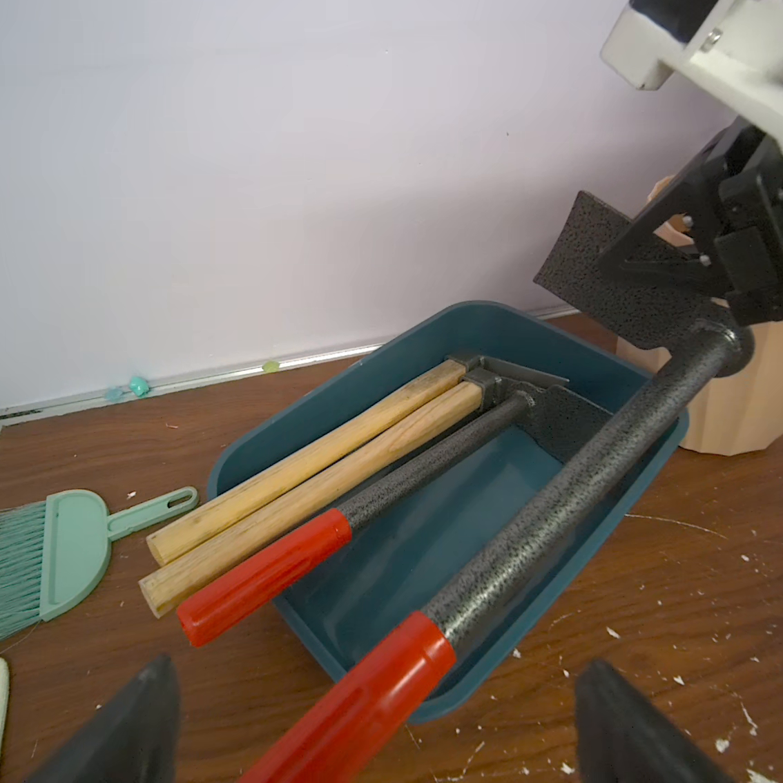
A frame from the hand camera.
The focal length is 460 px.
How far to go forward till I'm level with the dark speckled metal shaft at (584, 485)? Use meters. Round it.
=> 0.09 m from the fingertips.
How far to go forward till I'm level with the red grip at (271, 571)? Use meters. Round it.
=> 0.14 m from the fingertips.
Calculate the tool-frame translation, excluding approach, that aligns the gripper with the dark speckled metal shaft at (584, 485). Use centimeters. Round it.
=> Move 8 cm right and 2 cm down.
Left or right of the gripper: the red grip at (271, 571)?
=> For the red grip at (271, 571), it's left.
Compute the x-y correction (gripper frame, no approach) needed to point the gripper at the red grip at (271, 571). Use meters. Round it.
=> Shift 0.06 m left and 0.12 m down.
